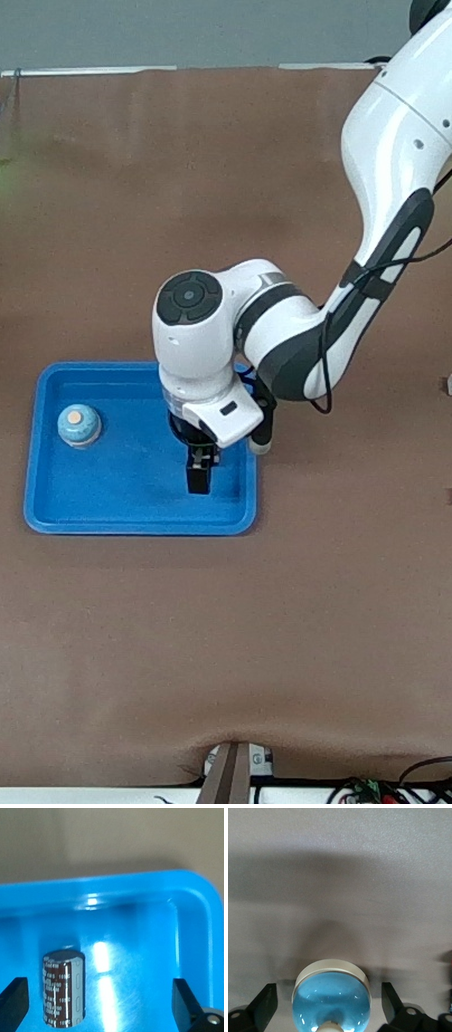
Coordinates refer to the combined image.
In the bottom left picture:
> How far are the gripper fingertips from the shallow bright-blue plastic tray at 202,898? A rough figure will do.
10cm
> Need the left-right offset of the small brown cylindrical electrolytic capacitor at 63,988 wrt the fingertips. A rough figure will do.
2cm to the left
